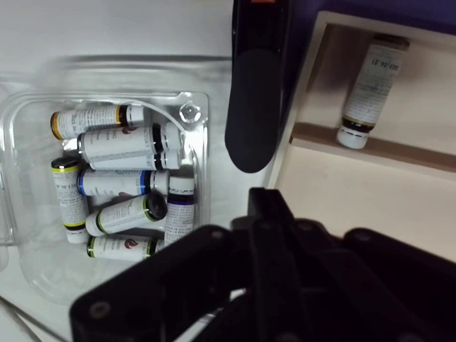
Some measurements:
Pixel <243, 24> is 4.5 cm above the tabletop.
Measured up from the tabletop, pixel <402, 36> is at 2.0 cm.
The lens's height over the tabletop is 28.2 cm.
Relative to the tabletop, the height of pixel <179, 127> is 2.4 cm.
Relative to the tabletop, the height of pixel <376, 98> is 2.4 cm.
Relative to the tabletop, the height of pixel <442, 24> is 0.0 cm.
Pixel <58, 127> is 1.9 cm above the tabletop.
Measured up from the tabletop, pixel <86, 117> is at 1.8 cm.
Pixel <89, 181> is 2.0 cm above the tabletop.
